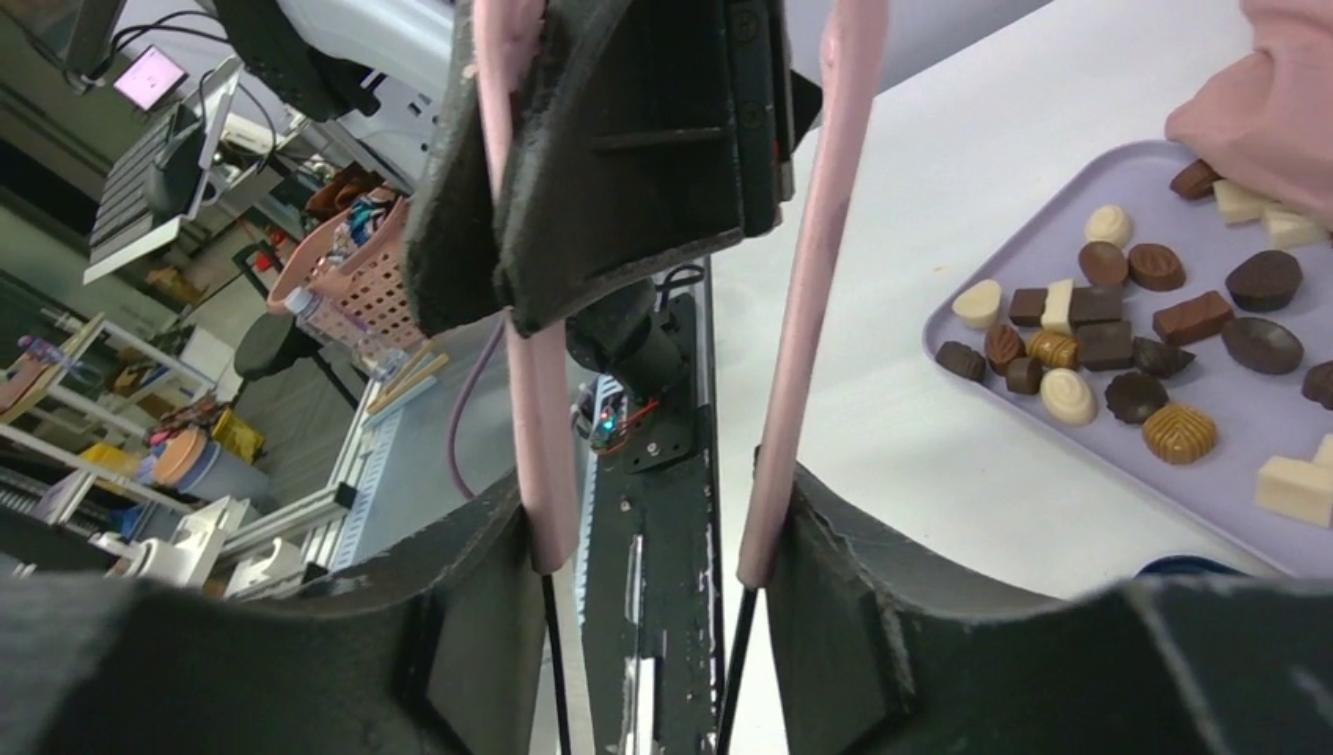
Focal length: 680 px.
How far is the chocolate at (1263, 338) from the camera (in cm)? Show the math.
Real size ≈ 2.6 cm
Edges: (1251, 369), (1271, 321)
Size in the image = √((1271 − 1251)² + (369 − 321)²) = 52 px
Distance from the camera = focal length × real size ÷ size in the image = 680 × 2.6 ÷ 52 = 34.0 cm
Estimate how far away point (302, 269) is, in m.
1.024
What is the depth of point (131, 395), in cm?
401.7
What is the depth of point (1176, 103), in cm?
49.1
